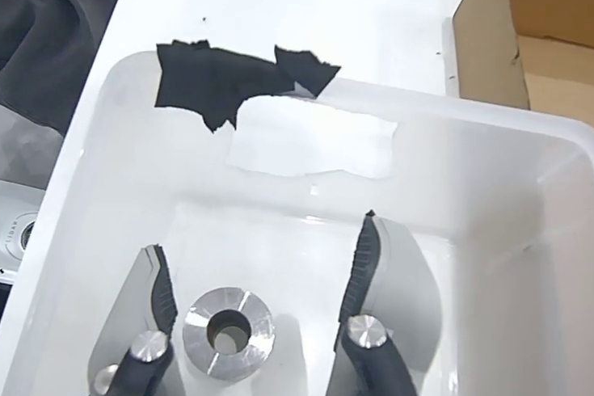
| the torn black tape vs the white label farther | the white label |
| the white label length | 2.8 inches |
